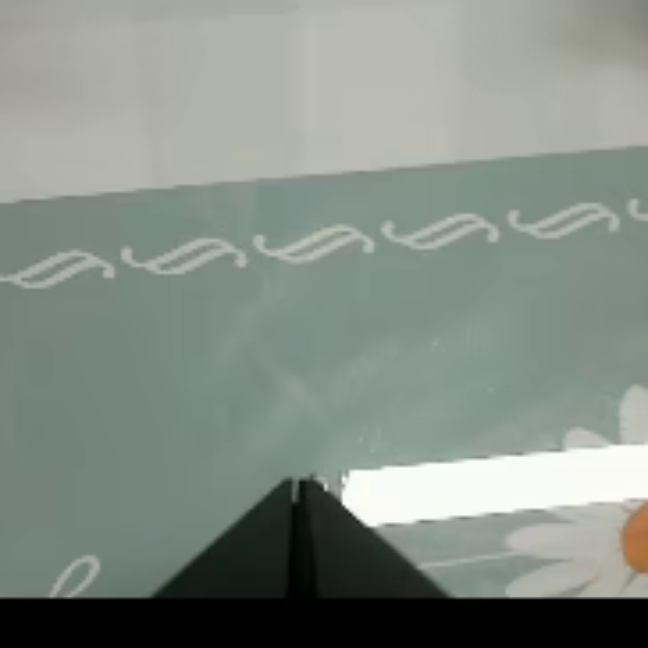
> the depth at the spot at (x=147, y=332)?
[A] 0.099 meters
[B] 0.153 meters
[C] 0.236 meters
[C] 0.236 meters
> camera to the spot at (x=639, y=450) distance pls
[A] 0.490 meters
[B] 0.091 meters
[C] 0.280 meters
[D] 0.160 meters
[C] 0.280 meters
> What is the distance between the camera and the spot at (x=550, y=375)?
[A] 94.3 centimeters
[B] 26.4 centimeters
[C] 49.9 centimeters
[B] 26.4 centimeters
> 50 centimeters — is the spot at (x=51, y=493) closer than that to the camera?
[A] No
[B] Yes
[B] Yes
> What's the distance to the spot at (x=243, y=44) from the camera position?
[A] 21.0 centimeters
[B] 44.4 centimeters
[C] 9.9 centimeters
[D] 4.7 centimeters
[A] 21.0 centimeters
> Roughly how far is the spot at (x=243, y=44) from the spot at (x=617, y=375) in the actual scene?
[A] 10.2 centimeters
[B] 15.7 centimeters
[B] 15.7 centimeters
